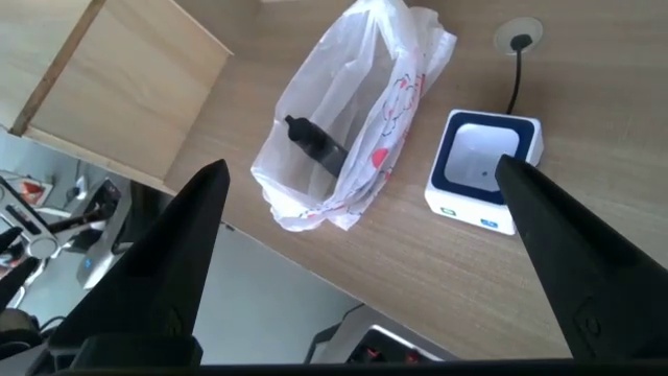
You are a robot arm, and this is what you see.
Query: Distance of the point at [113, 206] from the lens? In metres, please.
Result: It's about 1.765 metres away.
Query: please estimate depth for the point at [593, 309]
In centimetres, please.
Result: Around 7.6 centimetres.
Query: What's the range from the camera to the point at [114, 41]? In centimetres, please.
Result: It's roughly 60.4 centimetres from the lens.
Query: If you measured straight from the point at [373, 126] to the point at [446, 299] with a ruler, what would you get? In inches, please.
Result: About 8.7 inches, straight-line.
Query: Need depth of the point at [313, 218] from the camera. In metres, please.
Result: 0.462 metres, roughly.
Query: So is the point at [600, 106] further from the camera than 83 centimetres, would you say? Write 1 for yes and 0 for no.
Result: 0
